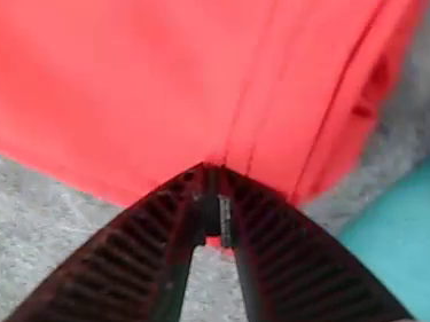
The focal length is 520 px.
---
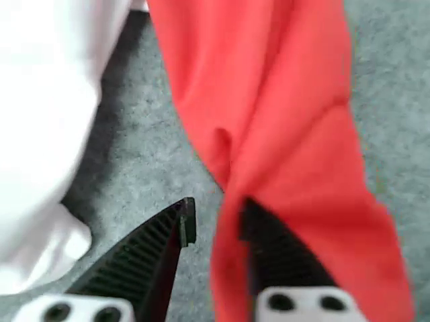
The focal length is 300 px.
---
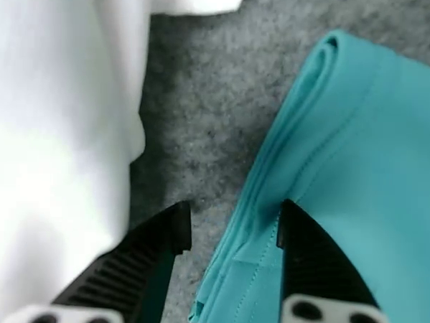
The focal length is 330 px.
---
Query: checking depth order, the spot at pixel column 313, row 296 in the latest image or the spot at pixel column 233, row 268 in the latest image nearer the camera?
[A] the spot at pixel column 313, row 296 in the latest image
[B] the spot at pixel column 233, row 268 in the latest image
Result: A
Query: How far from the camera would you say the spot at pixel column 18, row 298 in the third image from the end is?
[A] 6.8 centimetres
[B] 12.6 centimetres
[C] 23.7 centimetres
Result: C
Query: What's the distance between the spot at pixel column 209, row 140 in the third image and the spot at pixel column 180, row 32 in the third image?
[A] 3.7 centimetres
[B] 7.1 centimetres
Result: A
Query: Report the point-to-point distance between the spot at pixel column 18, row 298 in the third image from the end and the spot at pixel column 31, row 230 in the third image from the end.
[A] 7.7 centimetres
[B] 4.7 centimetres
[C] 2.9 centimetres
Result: B
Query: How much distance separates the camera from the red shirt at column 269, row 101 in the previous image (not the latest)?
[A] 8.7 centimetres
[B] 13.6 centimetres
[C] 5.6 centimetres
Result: B
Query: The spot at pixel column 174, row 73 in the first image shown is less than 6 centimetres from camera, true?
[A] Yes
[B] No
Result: B
